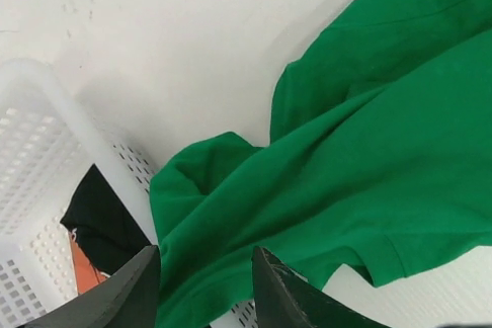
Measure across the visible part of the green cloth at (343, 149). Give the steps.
Physical size: about 15.2 cm
Edges: (313, 42), (381, 284)
Size in the image = sqrt((381 - 313)^2 + (284 - 42)^2) = 251 px
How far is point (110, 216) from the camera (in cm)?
29.9
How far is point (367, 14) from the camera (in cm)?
22.2
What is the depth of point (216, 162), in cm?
23.5
